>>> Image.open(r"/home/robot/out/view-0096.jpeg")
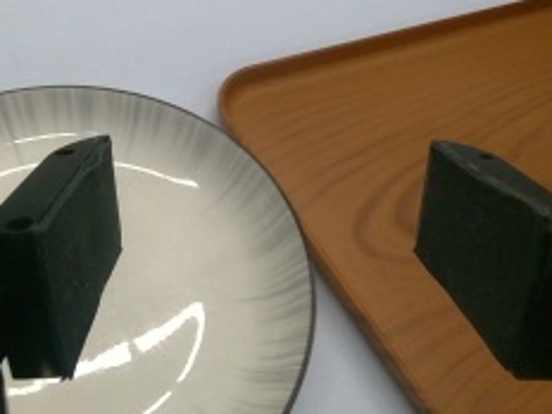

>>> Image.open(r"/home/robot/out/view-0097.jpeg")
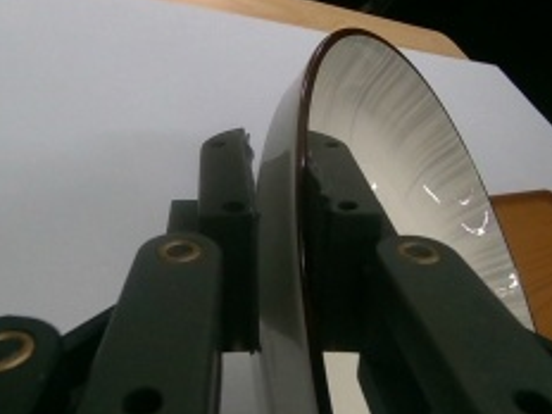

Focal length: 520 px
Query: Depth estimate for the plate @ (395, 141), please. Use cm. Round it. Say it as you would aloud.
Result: twenty centimetres
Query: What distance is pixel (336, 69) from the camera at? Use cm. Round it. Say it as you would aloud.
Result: seventeen centimetres
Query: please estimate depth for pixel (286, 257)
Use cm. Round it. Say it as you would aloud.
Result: nine centimetres
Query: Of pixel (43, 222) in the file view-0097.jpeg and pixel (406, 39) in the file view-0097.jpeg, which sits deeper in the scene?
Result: pixel (406, 39) in the file view-0097.jpeg
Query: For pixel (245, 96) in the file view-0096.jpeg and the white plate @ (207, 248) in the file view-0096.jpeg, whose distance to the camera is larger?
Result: pixel (245, 96) in the file view-0096.jpeg
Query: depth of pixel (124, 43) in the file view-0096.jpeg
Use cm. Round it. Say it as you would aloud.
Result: thirty centimetres
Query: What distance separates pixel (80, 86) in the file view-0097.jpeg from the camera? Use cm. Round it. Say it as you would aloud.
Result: twenty-nine centimetres
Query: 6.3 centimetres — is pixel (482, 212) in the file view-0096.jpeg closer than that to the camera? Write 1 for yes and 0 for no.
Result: 0
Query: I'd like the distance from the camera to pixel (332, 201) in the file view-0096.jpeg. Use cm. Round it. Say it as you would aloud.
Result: twenty-six centimetres
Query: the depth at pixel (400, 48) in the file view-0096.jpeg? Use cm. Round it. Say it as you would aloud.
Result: thirty-five centimetres
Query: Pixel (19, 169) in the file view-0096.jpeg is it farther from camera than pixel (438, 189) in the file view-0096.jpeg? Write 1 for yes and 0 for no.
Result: 1
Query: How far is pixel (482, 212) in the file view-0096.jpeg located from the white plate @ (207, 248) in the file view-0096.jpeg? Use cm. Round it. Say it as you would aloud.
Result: fourteen centimetres
